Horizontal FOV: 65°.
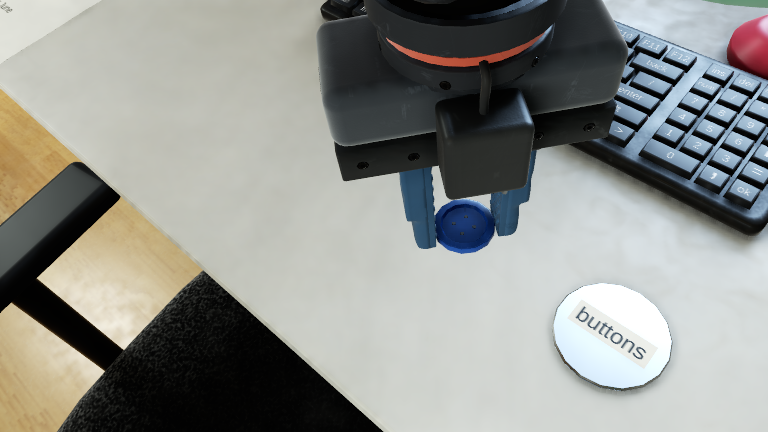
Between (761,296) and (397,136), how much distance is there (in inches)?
12.10

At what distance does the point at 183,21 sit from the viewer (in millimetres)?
638

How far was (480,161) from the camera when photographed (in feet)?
0.70

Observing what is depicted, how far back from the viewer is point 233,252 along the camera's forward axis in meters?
0.46

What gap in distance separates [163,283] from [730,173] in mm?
1228

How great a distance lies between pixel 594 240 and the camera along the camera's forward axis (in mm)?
434

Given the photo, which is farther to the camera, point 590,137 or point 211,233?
point 211,233

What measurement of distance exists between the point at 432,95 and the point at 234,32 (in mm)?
463

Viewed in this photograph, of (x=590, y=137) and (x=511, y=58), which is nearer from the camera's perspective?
(x=511, y=58)

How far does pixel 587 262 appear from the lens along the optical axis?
1.391 feet

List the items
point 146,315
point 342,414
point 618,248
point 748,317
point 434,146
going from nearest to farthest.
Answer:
point 434,146 → point 748,317 → point 618,248 → point 342,414 → point 146,315

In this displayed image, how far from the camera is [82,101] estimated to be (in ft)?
1.91

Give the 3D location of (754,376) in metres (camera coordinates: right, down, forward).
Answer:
(0.227, 0.098, 0.368)

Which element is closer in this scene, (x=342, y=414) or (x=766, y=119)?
(x=766, y=119)

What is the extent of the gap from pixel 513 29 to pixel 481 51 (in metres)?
0.01

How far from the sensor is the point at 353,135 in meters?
0.23

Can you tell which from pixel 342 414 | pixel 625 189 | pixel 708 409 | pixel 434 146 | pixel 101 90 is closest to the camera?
pixel 434 146

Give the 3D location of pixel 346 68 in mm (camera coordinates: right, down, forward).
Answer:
(-14, -54, 218)

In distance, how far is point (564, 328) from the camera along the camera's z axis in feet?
1.30

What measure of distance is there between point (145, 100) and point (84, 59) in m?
0.11

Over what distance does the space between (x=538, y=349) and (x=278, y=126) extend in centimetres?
29.3

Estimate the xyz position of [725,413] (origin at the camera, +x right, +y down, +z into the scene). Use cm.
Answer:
(20.4, 11.8, 35.7)

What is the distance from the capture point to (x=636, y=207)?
44.5 cm
